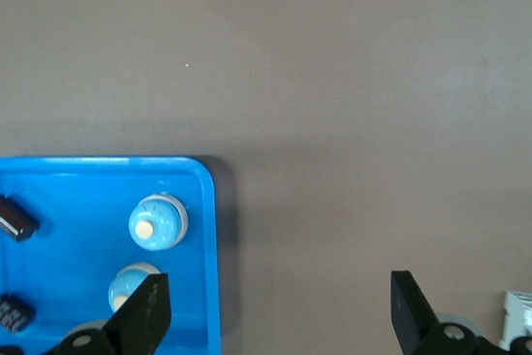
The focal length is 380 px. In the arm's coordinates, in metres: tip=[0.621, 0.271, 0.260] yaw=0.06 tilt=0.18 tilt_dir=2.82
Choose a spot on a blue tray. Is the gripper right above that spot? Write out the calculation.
Blue tray: at (83, 198)
Going straight down, the gripper lands at: (332, 183)
Gap right in the picture ≈ -0.310 m
Gap up in the picture ≈ -0.023 m
Picture right, in the arm's axes = (cos(yaw), sin(yaw)) = (cos(0.06), sin(0.06)) = (0.998, 0.060)
Picture up, in the arm's axes = (-sin(yaw), cos(yaw)) = (-0.060, 0.998)
Move = gap right × picture right + gap up × picture up = -0.310 × (0.998, 0.060) + (-0.023) × (-0.060, 0.998) = (-0.308, -0.042) m
Goal = tip + move = (0.621, 0.271) + (-0.308, -0.042) = (0.313, 0.229) m
Length of the move = √((-0.308)² + (-0.042)²) = 0.311 m
Lined up (within 0.02 m)? 0.311 ≥ 0.02, so no
